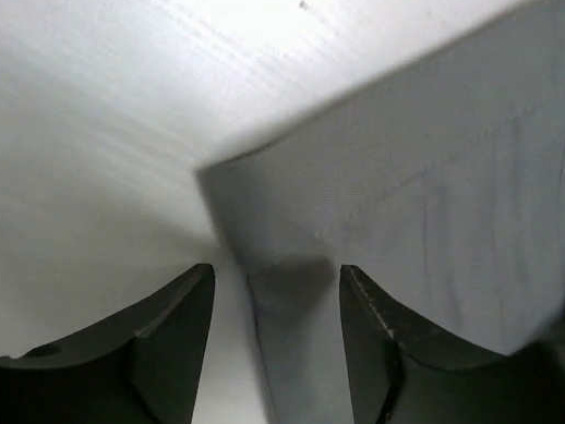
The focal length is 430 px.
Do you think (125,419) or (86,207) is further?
(86,207)

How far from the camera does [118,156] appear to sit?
0.128m

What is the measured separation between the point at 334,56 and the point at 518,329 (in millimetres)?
191

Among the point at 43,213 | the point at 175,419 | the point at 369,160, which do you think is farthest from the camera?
the point at 369,160

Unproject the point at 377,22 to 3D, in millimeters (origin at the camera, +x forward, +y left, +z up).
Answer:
(148, -33, 66)

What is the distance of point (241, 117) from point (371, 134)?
50mm

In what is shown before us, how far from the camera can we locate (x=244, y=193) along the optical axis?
0.147m

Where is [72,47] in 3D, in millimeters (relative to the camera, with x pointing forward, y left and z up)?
(114, 56, 44)

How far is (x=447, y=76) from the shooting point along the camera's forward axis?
0.165 m

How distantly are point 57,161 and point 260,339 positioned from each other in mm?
99

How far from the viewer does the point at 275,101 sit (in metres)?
0.143

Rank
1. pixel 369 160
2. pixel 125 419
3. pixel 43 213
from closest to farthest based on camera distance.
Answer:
pixel 125 419 → pixel 43 213 → pixel 369 160

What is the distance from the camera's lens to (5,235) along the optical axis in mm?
122

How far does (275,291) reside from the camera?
165 mm

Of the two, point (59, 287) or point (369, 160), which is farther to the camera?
point (369, 160)

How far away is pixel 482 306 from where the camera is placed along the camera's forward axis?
21.7cm

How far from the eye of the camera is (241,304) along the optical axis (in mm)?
163

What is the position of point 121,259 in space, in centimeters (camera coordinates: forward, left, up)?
(13.9, 5.2, -1.6)

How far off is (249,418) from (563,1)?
22.1cm

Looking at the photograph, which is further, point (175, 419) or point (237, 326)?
point (237, 326)

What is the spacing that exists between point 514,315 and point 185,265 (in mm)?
187

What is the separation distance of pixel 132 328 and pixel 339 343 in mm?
121

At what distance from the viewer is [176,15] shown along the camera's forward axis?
0.122 metres
